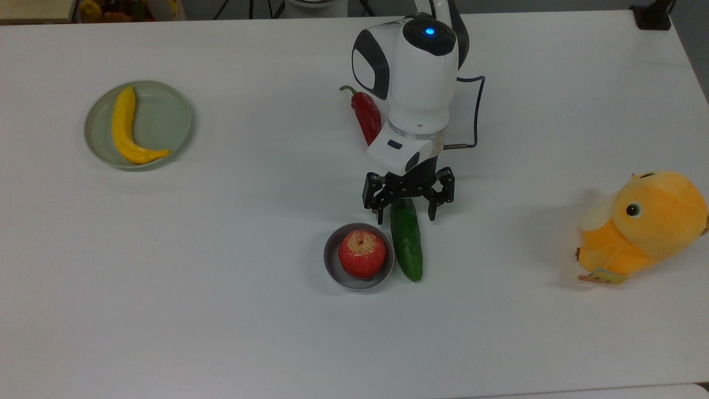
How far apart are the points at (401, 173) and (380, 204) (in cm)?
14.7
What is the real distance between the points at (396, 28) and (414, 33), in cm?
4.7
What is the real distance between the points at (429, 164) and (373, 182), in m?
0.10
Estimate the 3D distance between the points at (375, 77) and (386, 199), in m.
0.21
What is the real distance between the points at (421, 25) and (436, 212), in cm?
34.0
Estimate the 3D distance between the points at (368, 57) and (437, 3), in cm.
14.5
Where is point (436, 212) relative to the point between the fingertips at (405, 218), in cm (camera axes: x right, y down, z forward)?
5.4, -1.0, -1.1
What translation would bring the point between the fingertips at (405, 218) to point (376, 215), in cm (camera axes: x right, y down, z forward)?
-5.2, -0.5, -2.4
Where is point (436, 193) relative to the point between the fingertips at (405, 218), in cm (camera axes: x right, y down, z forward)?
5.0, -4.3, -2.7
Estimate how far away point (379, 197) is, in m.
0.83
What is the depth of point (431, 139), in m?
0.69
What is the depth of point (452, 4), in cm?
72.6
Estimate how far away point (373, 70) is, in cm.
67.5
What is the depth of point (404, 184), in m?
0.79
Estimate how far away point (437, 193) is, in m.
0.84
